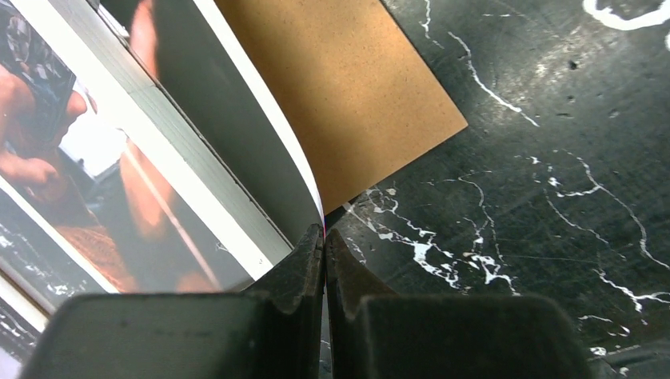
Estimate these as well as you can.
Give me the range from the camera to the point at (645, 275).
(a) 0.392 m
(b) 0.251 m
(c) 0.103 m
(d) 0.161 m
(d)
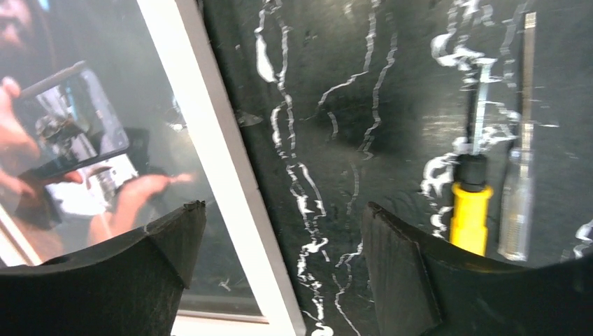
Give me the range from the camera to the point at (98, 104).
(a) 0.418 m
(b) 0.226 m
(b)
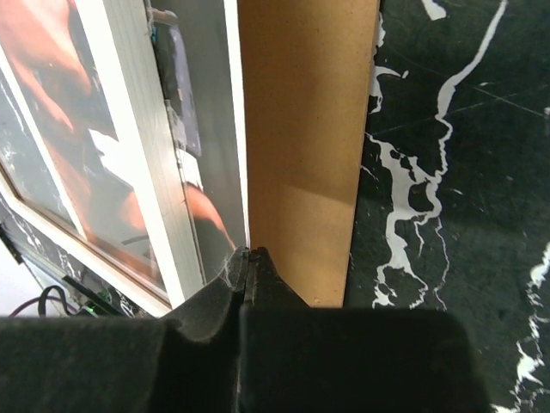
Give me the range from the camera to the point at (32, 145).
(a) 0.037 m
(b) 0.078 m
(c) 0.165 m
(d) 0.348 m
(d)
